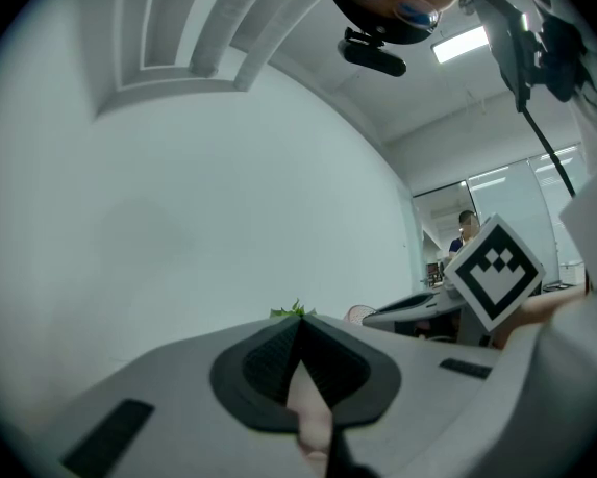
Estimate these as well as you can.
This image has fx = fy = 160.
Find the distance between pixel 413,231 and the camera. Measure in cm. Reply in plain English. The camera is separated from pixel 413,231 by 177.8 centimetres.
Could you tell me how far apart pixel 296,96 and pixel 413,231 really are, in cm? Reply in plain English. The Euclidean distance from pixel 296,96 to pixel 413,231 measures 197.8 centimetres.
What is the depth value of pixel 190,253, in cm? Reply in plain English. Measured from the camera, pixel 190,253 is 36.9 centimetres away.
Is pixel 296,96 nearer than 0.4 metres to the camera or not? No.
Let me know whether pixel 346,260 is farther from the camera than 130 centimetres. No.
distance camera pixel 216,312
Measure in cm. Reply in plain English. From where the picture was taken, pixel 216,312 is about 37.8 centimetres away.
